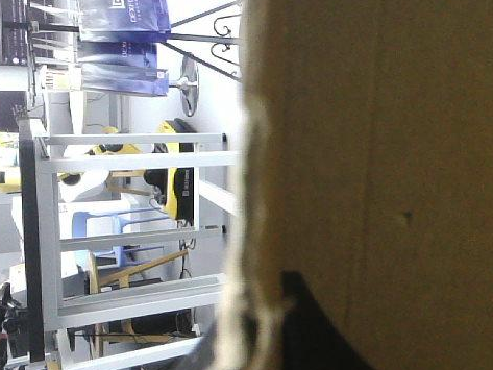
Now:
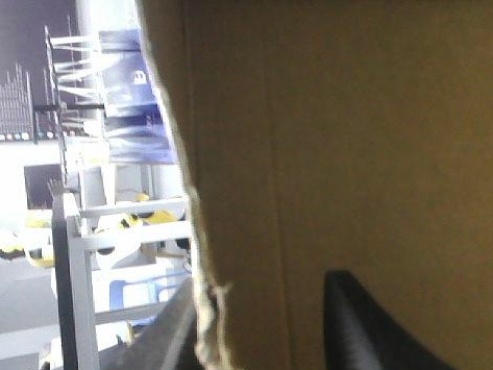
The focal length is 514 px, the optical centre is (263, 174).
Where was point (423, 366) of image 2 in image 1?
on the gripper
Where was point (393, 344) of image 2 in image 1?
on the gripper
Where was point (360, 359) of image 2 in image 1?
on the gripper
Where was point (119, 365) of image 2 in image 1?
on the gripper
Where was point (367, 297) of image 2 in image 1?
on the gripper
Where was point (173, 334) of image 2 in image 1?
on the gripper
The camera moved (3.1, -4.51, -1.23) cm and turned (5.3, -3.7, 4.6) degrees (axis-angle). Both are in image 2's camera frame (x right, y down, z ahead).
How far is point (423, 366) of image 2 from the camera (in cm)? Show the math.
Same point in image 1: it moves with the camera, so can't triangulate
Depth by eye ≈ 7.7 cm
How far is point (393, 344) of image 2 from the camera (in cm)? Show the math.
Same point in image 1: it moves with the camera, so can't triangulate
Depth by eye ≈ 8.4 cm
